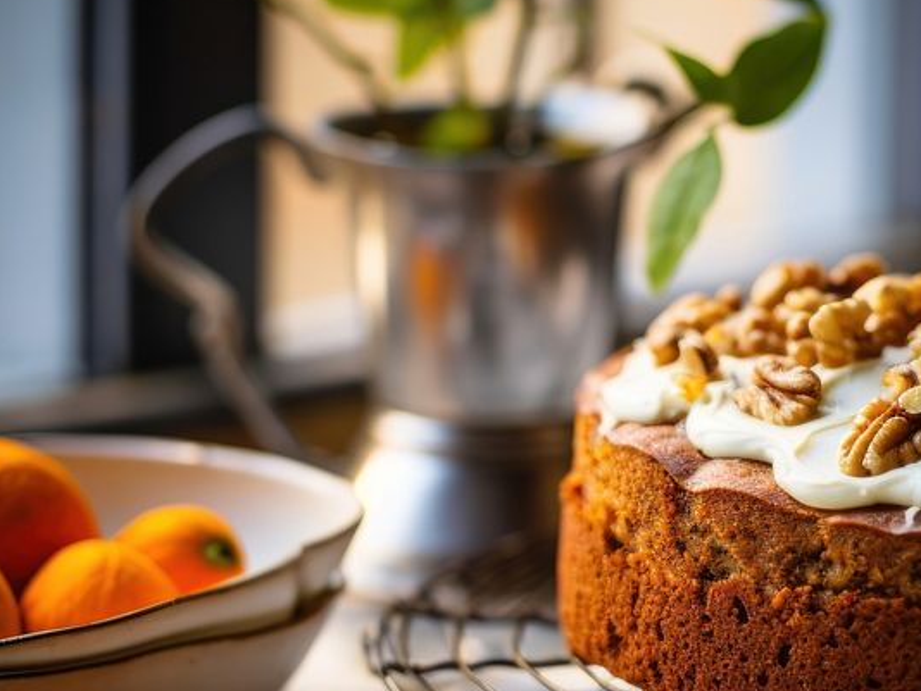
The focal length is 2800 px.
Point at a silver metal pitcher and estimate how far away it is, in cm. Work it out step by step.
Pixel: (442, 311)
Opposite edges: (385, 590), (556, 93)
Span in pixels = sqrt((556 - 385)^2 + (590 - 93)^2) = 526 px
Real span ≈ 15.4 cm
Depth = focal length * real span / span in pixels = 2800 * 15.4 / 526 = 82.0 cm
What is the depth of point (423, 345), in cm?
82.1
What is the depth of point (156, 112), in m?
0.945
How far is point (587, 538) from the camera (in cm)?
68.4
